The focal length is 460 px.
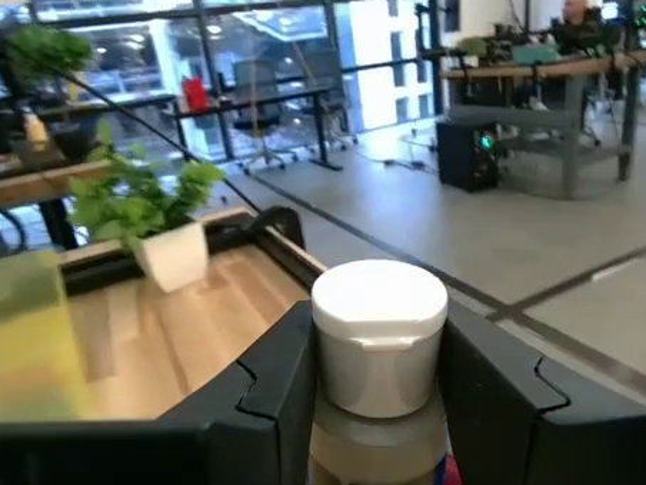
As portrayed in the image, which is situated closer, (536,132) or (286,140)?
(536,132)

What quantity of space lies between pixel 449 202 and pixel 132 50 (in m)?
3.022

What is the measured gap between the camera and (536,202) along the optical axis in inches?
114.71

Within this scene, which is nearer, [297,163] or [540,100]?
[540,100]

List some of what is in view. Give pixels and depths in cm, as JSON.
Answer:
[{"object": "white-capped bottle", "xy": [378, 366], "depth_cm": 8.9}]

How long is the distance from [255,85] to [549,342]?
3.786m

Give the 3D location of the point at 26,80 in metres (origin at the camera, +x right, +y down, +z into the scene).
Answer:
(-0.937, -0.511, 1.495)

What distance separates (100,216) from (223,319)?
0.159m

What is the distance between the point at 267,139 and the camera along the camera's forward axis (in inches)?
187.82

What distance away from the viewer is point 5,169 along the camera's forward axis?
1.559 m

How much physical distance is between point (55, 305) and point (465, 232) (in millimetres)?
2411

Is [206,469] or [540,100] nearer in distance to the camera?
[206,469]

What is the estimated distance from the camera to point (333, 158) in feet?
16.131

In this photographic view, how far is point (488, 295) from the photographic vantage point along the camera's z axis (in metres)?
1.991

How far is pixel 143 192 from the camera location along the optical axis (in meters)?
0.482

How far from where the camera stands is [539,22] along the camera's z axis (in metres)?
3.865

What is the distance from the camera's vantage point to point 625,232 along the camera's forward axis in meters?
2.319

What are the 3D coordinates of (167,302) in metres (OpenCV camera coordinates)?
(-0.166, 0.064, 0.506)
